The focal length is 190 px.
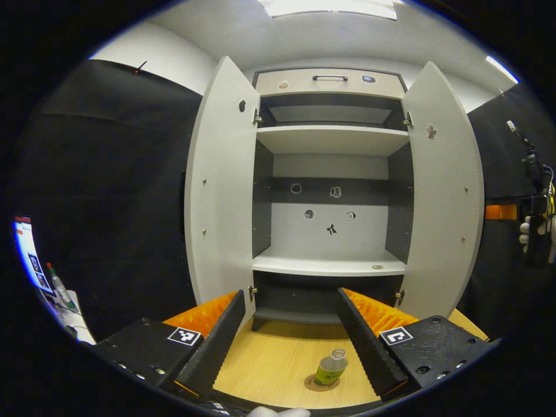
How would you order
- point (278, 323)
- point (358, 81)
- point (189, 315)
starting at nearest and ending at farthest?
point (189, 315) → point (358, 81) → point (278, 323)

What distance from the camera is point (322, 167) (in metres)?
0.709

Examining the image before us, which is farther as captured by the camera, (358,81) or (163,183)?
(163,183)

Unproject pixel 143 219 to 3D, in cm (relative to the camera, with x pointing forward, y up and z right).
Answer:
(77.2, -5.6, -68.8)

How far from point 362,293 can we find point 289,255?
1.130 feet

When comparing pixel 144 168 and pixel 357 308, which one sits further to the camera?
pixel 144 168

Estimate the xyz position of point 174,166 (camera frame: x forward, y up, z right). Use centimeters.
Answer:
(90.7, 26.5, -58.6)

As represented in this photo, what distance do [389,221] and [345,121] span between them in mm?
498

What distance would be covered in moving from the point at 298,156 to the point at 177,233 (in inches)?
31.23

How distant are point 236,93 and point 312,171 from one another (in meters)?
0.459

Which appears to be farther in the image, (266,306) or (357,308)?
(266,306)

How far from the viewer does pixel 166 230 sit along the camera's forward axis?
88.7 centimetres

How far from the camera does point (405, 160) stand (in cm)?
47.9

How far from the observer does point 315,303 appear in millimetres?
578

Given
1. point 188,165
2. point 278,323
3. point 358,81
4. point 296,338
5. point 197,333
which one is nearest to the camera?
point 197,333

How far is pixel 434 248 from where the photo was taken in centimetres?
29.3

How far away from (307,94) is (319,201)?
0.454 m

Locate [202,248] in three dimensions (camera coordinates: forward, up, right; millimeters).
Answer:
(294, -76, -130)

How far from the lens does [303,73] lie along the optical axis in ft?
1.505

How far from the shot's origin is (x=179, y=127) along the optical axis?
0.881m

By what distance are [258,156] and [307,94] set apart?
28.0 centimetres

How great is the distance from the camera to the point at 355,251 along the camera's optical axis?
27.66 inches

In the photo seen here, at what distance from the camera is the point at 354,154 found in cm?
67.7
